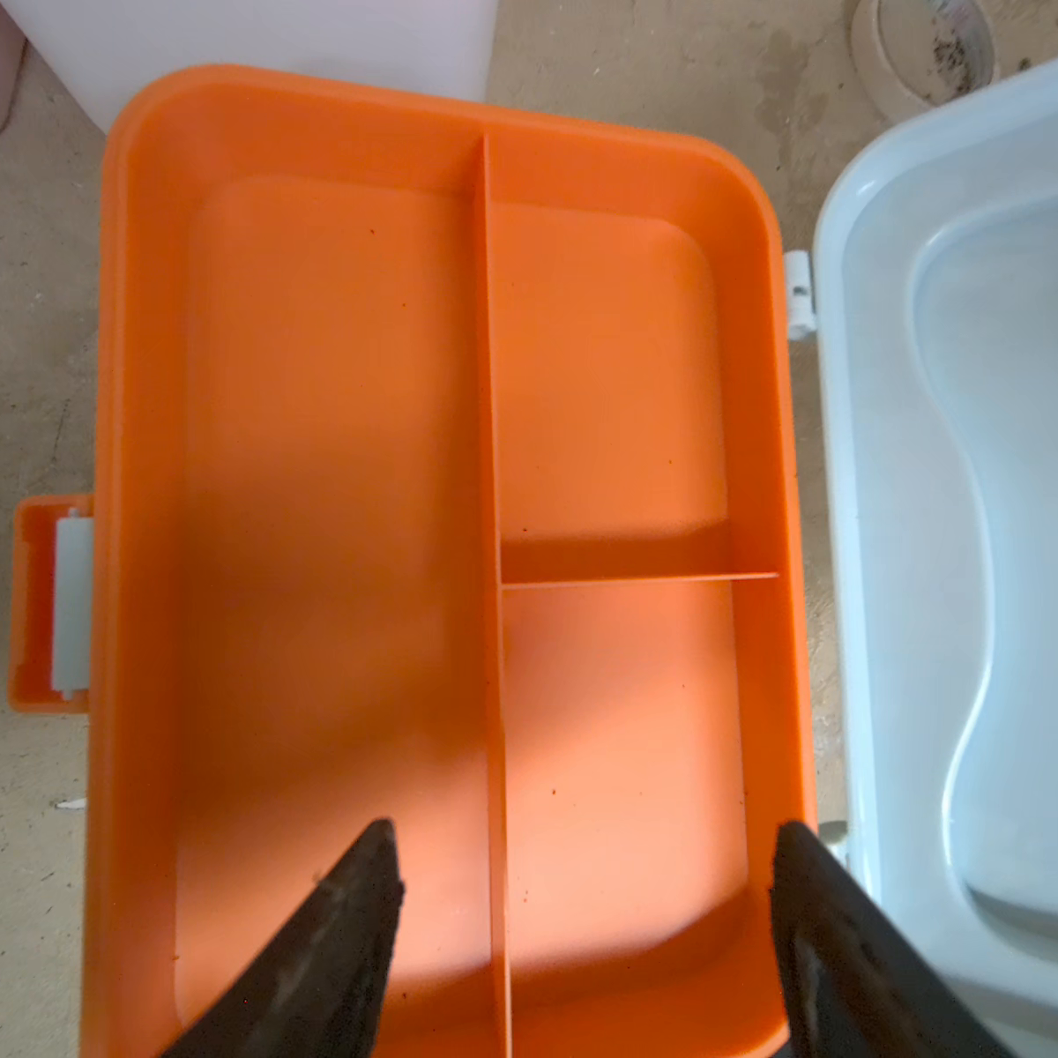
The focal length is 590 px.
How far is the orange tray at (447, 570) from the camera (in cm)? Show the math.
Physical size ≈ 18.1 cm
Opposite edges: (18, 561), (800, 564)
Apparent size = √((800 - 18)² + (564 - 561)²) = 782 px
Distance = focal length · physical size / apparent size = 590 · 18.1 / 782 = 13.7 cm
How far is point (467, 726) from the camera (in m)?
0.15
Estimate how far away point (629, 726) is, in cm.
15.9
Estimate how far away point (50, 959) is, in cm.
21.3
